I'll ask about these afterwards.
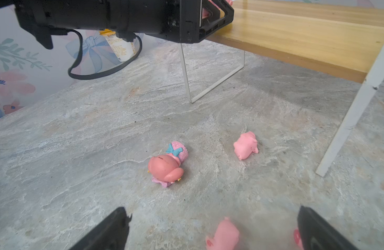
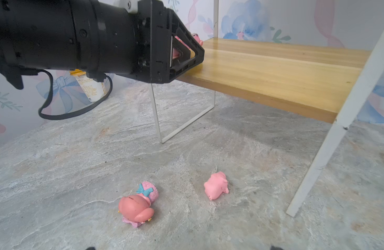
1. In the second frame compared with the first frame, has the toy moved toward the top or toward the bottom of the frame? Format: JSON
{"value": "toward the bottom"}
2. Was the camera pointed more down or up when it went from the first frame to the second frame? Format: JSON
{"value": "up"}
